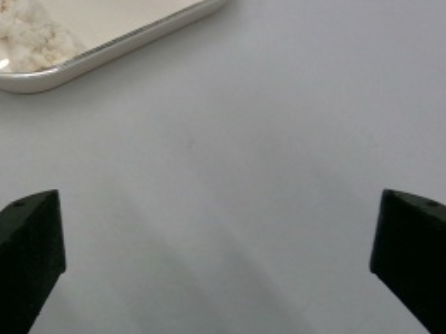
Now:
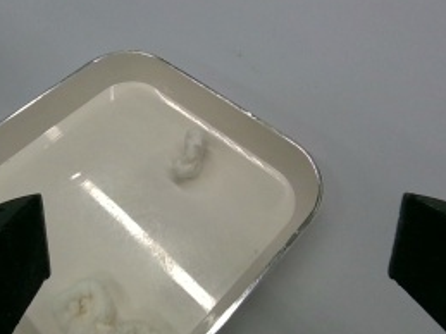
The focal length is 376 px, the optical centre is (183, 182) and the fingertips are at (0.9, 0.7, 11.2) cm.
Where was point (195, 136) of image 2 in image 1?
out of view
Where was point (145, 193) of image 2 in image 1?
out of view
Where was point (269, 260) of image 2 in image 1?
[191, 6]
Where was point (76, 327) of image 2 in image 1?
out of view
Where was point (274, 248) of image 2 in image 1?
[197, 5]
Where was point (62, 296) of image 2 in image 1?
out of view
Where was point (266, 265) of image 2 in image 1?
[185, 5]
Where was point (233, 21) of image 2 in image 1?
out of view
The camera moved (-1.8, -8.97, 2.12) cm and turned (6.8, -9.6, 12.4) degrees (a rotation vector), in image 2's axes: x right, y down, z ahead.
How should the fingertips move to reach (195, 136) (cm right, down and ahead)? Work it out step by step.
Match in image 1: out of view, so can't triangulate
Depth: about 20.1 cm
Right of the camera = (x - centre x) * depth / focal length = (195 - 183) * 20.1 / 376 = 0.6 cm
Down from the camera = (y - centre y) * depth / focal length = (136 - 182) * 20.1 / 376 = -2.5 cm
Offset = (right, down, depth) - fingertips = (0.6, -2.5, 20.1) - (0.9, 0.7, 11.2) = (-0.3, -3.2, 8.9) cm
Between the fingers? no
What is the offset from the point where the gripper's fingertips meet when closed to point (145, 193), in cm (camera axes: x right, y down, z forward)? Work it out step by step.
Match in image 1: out of view, so can't triangulate
Depth: about 18.7 cm
Right of the camera = (x - centre x) * depth / focal length = (145 - 183) * 18.7 / 376 = -1.9 cm
Down from the camera = (y - centre y) * depth / focal length = (193 - 182) * 18.7 / 376 = 0.5 cm
Offset = (right, down, depth) - fingertips = (-1.9, 0.5, 18.7) - (0.9, 0.7, 11.2) = (-2.8, -0.2, 7.5) cm
Between the fingers? no
